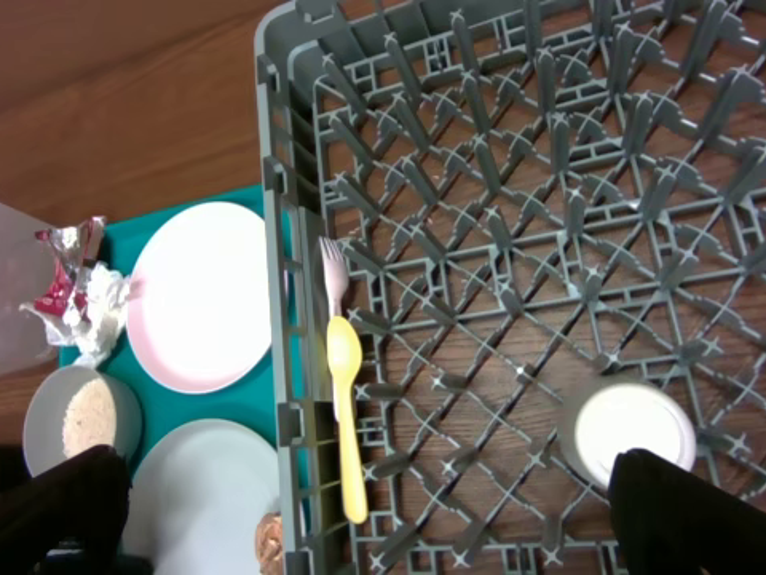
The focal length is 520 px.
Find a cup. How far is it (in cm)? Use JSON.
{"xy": [64, 382], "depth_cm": 52.1}
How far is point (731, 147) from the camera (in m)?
0.367
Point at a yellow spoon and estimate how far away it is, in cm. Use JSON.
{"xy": [342, 337], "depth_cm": 40.1}
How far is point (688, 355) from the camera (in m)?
0.311
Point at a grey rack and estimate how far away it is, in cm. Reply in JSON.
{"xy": [586, 176], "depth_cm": 39.6}
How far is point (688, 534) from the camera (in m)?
0.073
